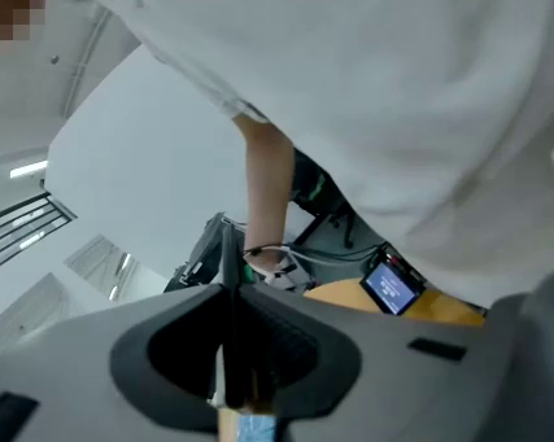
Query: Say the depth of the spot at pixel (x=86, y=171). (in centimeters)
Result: 167.3
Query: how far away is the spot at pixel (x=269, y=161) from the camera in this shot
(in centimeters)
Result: 36.0
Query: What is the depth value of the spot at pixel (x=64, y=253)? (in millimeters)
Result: 1550
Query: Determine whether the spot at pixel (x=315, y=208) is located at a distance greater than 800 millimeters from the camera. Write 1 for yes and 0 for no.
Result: 1
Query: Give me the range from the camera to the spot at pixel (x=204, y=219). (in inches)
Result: 81.8
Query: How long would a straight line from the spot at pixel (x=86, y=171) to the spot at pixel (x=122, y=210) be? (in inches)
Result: 28.6
